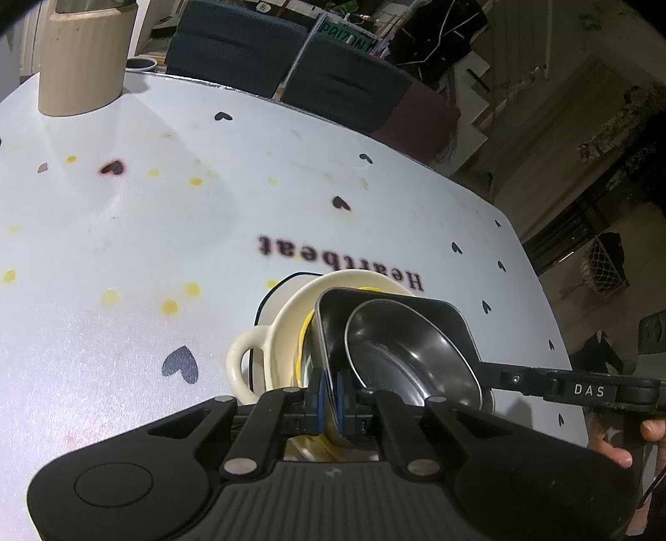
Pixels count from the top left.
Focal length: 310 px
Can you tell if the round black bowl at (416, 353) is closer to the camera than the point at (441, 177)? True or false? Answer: True
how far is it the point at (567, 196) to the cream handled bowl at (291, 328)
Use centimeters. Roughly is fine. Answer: 280 cm
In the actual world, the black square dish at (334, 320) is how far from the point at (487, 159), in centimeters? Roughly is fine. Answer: 309 cm
